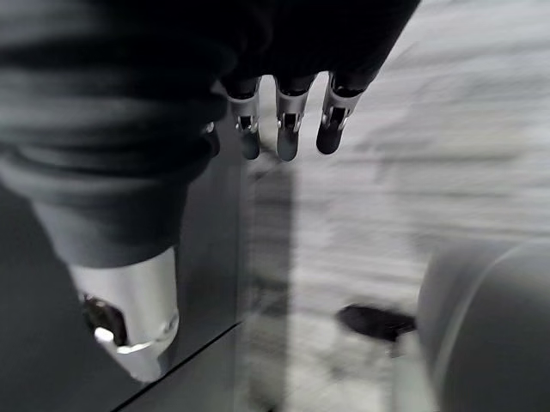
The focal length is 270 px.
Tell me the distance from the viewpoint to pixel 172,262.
about 6.8 centimeters
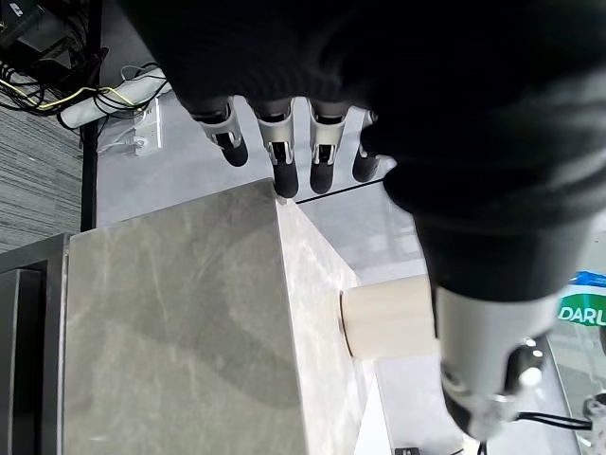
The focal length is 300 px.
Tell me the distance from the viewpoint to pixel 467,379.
about 7.6 centimeters
